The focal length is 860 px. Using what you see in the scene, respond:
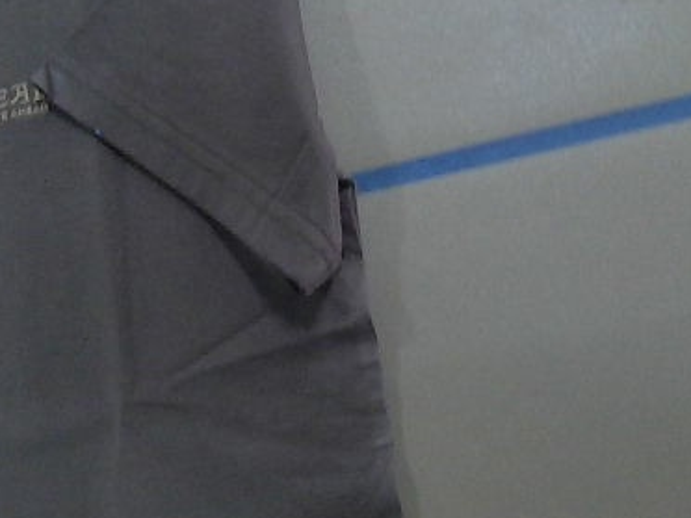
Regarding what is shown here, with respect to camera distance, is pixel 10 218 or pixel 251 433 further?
pixel 10 218

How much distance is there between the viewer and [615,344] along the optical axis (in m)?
0.317

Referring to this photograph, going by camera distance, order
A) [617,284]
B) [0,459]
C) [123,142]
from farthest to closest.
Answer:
[123,142] → [0,459] → [617,284]

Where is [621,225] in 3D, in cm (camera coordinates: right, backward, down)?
(10.4, -32.8, -1.2)

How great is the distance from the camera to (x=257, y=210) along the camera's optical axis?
348 mm

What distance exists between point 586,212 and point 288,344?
12.5 centimetres

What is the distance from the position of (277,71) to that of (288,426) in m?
0.151

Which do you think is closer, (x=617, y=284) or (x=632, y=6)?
(x=617, y=284)

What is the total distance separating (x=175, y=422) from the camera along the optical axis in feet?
1.106

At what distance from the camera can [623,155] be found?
33.5 centimetres

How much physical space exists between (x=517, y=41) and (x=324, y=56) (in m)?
0.080

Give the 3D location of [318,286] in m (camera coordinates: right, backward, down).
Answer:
(-0.011, -0.335, 0.011)

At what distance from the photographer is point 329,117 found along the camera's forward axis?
0.361 metres

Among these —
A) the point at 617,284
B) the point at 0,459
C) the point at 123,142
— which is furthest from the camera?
the point at 123,142

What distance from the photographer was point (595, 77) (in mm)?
345

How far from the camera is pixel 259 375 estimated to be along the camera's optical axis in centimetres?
33.6

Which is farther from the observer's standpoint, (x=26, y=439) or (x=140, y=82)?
(x=140, y=82)

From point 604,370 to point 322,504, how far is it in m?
0.115

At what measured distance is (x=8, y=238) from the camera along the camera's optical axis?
0.371 meters

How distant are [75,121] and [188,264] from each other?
0.089 meters

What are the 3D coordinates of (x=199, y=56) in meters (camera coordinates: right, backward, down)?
(-0.064, -0.378, -0.089)

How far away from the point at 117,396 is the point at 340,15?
0.186 metres

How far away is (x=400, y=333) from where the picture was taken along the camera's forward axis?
332 millimetres
